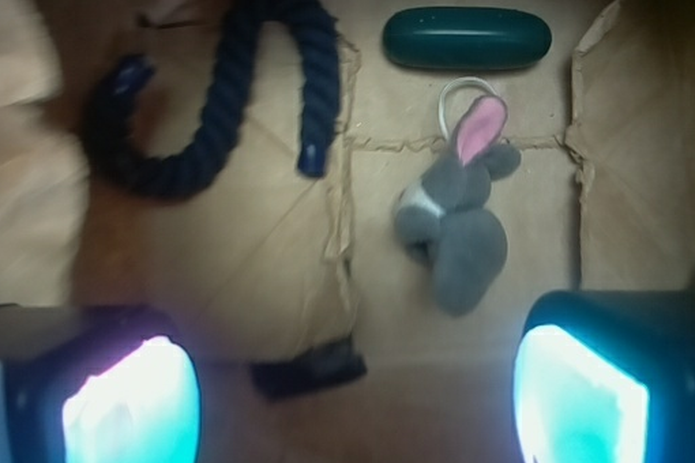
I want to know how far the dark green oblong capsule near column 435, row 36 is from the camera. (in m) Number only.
0.187
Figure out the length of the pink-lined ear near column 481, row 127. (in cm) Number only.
2.6
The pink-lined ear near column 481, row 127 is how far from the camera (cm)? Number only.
16.5
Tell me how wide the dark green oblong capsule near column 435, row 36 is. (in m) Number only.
0.025
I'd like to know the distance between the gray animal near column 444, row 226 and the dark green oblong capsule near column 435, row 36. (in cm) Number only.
8.1
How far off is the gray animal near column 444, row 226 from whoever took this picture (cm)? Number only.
16.5
